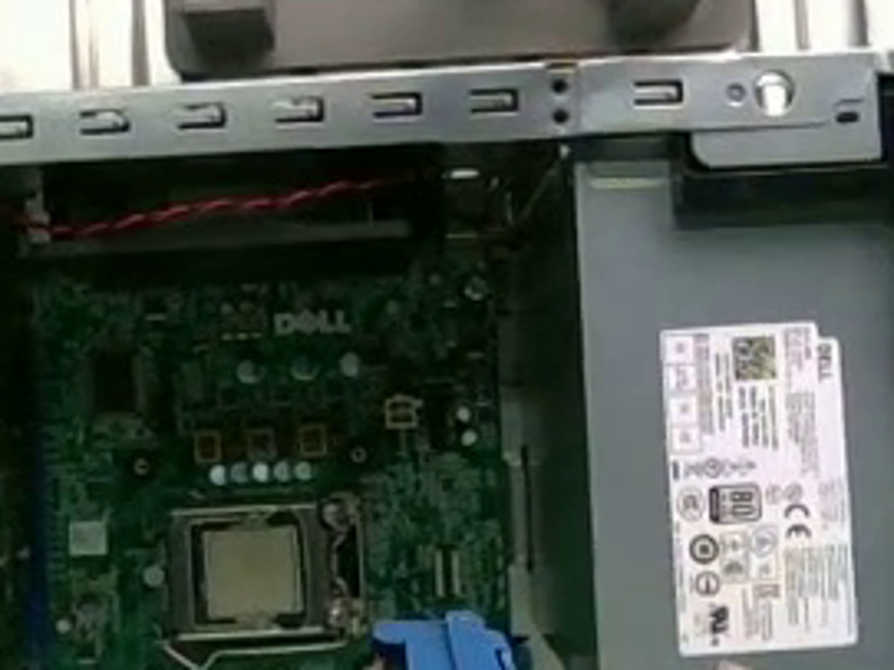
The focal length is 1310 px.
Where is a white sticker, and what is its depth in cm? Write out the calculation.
Location: (757, 410)
Edge pixels: (748, 328), (769, 651)
Size in the image = √((769 − 748)² + (651 − 328)²) = 324 px
Physical size ≈ 7.7 cm
Distance = focal length × physical size / size in the image = 1310 × 7.7 / 324 = 31.1 cm
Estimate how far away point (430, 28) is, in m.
0.461
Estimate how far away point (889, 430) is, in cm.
30.8
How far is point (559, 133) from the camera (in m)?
0.297
